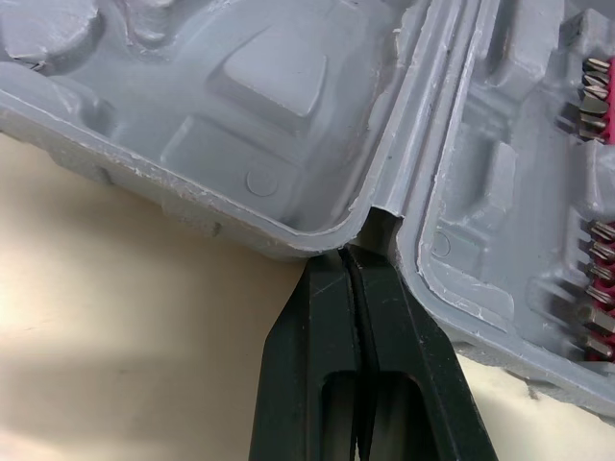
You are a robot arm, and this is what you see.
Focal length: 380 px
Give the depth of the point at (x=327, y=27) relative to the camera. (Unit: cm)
12.6 centimeters or so.
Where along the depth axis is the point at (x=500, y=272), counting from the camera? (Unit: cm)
The point at (x=500, y=272) sits about 11.2 centimeters away.
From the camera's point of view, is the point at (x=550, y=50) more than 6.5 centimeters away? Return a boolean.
true
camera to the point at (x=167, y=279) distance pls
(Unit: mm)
Estimated at 86 millimeters.
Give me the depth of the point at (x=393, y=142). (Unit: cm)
Somewhere near 9.3 centimeters.
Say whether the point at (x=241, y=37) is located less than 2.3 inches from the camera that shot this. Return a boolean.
false
